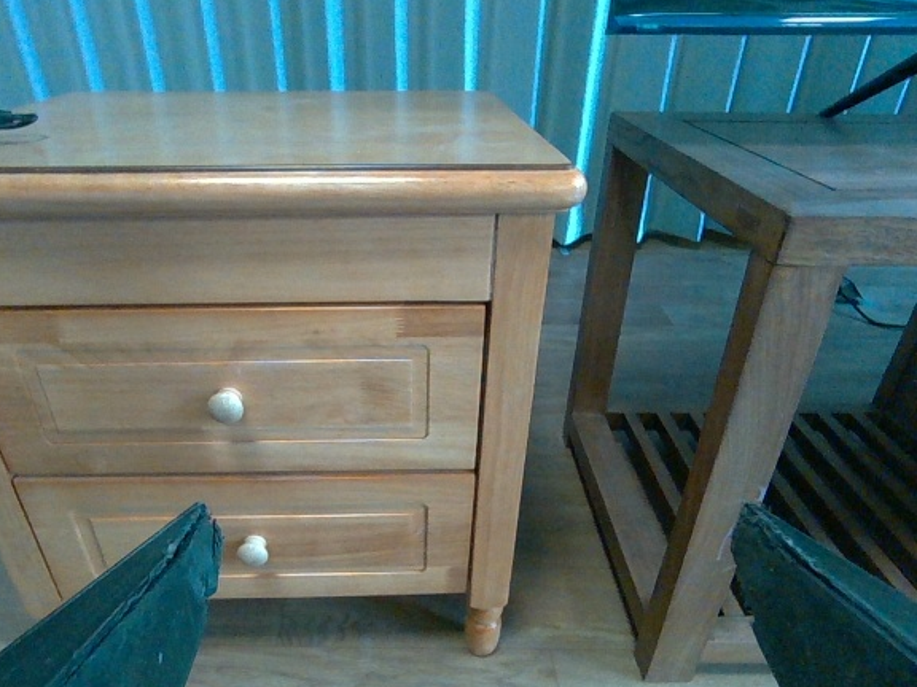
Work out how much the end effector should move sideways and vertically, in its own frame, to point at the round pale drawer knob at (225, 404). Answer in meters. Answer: left 0.139 / down 0.173
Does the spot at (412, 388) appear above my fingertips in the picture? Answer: yes
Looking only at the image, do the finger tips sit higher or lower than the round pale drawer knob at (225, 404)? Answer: lower
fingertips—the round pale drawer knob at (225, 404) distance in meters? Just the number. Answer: 0.375
